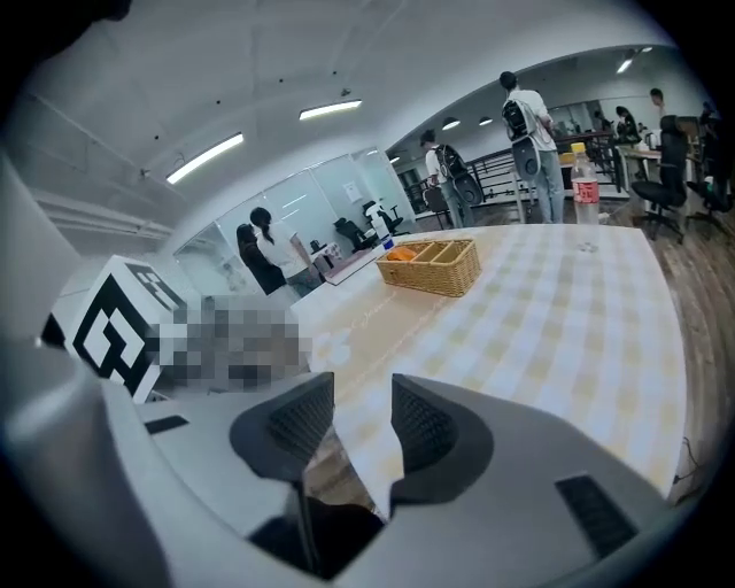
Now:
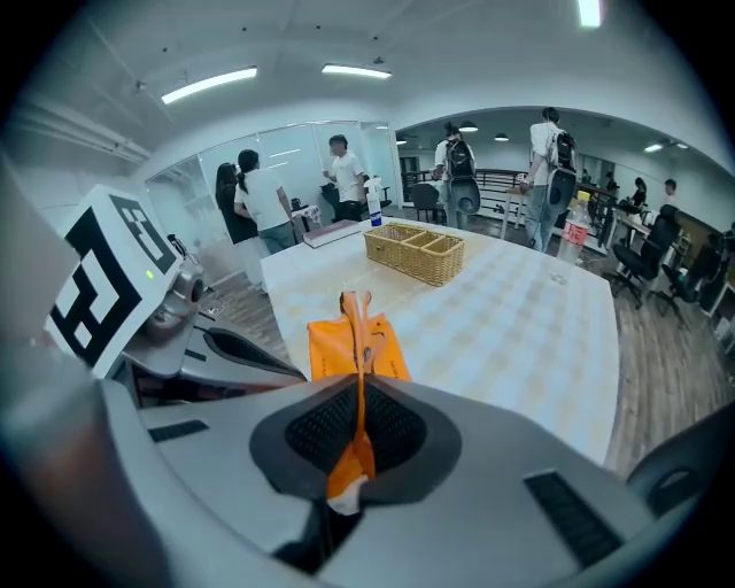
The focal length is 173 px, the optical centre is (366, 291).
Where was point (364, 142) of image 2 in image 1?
[361, 171]
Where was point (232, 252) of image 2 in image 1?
[267, 302]
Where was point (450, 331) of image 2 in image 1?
[480, 342]
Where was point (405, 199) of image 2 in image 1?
[416, 211]
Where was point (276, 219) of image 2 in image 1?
[298, 266]
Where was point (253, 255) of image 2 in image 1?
[286, 302]
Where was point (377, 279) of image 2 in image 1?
[397, 304]
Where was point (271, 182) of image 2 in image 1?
[284, 233]
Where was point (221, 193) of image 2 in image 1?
[244, 252]
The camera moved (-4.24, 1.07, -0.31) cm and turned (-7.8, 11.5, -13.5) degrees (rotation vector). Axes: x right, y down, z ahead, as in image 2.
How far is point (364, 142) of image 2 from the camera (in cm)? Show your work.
In image 1: (361, 171)
Lens distortion: too large to triangulate
Depth ≈ 332.5 cm
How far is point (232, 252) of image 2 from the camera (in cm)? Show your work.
In image 1: (267, 302)
Lens distortion: too large to triangulate
Depth ≈ 284.0 cm
